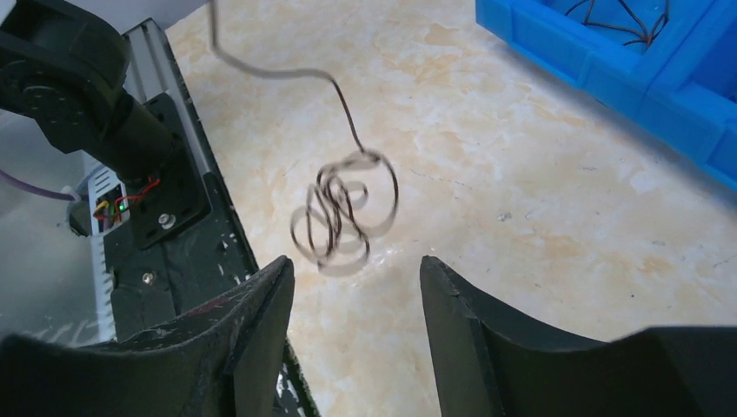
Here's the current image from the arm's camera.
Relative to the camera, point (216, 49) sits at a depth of 46 cm.
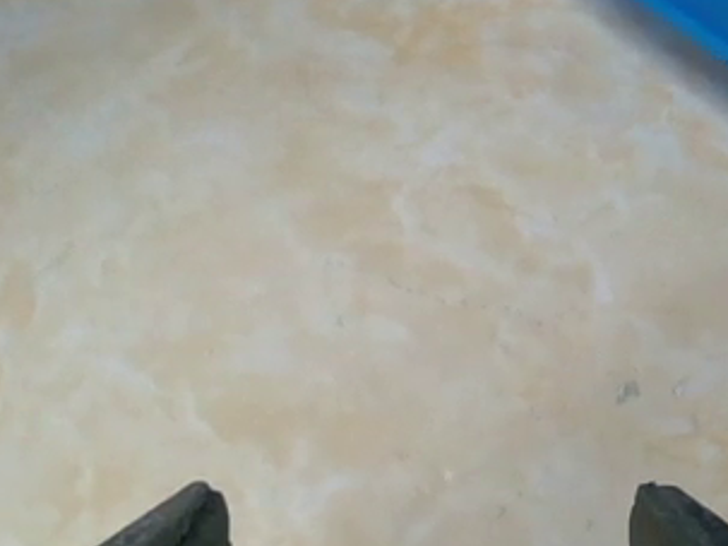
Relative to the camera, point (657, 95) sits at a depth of 34 cm.
